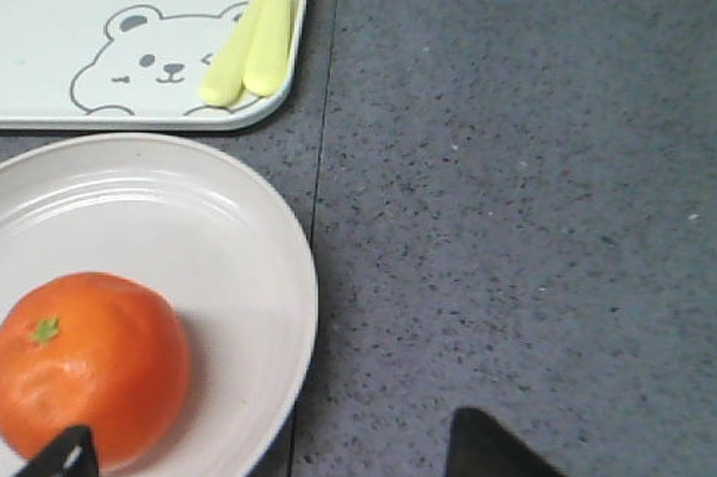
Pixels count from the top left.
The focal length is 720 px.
To line the orange seen at (89, 352) up with the gripper, the robot's other arm would have to move it in this image to the right.
The gripper lines up with the plate seen at (164, 212) by moving to the left.
Toward the orange seen at (89, 352), the plate seen at (164, 212) must move in the image in this vertical direction: down.
